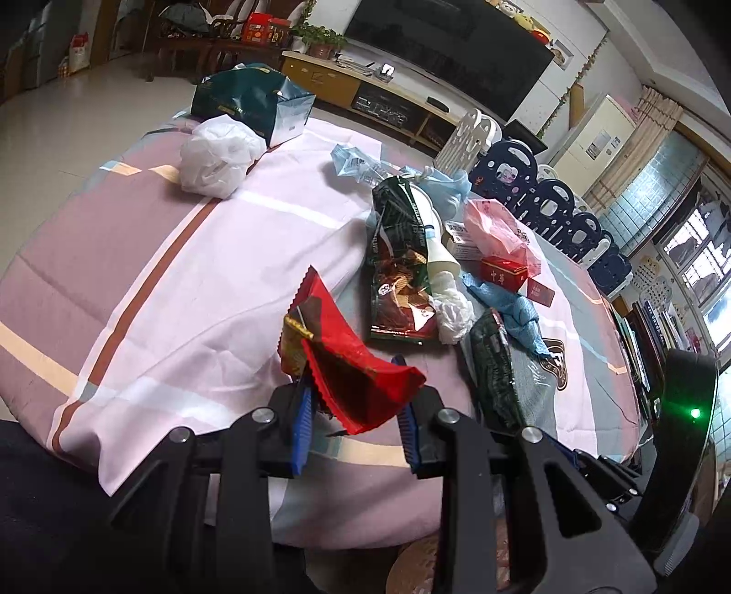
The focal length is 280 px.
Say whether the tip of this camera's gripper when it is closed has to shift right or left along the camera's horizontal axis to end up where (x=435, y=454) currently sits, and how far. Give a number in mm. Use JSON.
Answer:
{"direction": "right", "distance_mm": 23}

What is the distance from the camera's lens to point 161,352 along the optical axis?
0.133m

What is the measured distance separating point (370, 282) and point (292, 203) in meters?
0.110

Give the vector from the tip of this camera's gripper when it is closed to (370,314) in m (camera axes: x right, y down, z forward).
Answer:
(0.013, -0.019, 0.084)

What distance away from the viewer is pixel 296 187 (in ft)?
0.908

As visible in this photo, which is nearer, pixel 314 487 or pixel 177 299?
pixel 314 487

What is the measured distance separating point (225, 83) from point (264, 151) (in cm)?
15.9

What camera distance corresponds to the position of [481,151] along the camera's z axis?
1.265 metres

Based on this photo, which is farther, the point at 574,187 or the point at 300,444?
the point at 574,187

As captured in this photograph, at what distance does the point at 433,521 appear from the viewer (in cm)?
13.1

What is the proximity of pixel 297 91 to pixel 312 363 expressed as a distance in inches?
13.79

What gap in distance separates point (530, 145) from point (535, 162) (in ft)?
4.065

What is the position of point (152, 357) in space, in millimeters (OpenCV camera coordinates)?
(-117, 37, 129)

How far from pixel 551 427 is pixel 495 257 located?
20.6 cm

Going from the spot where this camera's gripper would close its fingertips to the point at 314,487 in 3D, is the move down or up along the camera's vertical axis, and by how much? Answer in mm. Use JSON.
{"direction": "down", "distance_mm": 67}

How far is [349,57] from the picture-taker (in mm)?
1780

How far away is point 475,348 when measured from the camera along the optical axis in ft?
0.719

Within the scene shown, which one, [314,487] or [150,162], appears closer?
[314,487]

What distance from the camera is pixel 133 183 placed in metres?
0.189

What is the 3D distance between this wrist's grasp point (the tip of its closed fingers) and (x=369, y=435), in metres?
0.058

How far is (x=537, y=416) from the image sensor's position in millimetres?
219

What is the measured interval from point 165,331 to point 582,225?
207.6cm

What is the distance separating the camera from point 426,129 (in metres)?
1.943

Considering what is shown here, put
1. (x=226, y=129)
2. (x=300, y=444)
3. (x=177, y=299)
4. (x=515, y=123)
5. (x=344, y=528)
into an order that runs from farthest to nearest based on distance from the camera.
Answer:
(x=515, y=123)
(x=226, y=129)
(x=177, y=299)
(x=344, y=528)
(x=300, y=444)

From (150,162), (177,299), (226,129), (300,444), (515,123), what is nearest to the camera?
(300,444)

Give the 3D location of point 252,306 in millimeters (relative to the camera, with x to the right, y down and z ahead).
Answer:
(-67, 9, 178)

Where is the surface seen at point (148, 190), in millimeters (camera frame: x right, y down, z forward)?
(-188, -94, 193)
